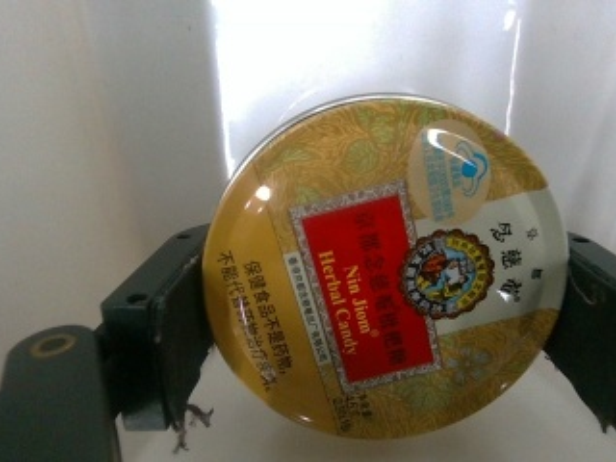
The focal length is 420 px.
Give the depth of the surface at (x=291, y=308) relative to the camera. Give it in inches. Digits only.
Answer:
3.1
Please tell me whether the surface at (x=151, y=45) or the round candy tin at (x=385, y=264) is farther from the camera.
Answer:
surface at (x=151, y=45)
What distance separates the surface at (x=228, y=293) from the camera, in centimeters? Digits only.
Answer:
7.9
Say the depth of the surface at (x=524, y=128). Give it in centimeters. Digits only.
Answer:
11.5
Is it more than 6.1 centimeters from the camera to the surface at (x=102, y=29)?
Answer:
yes
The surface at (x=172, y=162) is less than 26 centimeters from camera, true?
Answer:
yes
